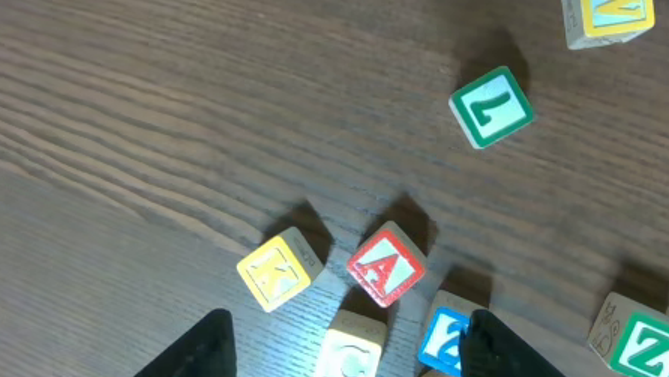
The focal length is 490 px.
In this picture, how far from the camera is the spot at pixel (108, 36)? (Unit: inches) 11.6 inches
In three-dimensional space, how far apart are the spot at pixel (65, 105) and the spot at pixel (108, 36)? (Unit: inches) 2.0 inches
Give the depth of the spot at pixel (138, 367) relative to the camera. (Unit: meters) 0.307 meters
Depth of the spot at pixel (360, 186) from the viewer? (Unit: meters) 0.271 meters
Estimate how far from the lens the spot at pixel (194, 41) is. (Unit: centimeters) 28.3 centimeters
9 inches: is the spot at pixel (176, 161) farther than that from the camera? yep
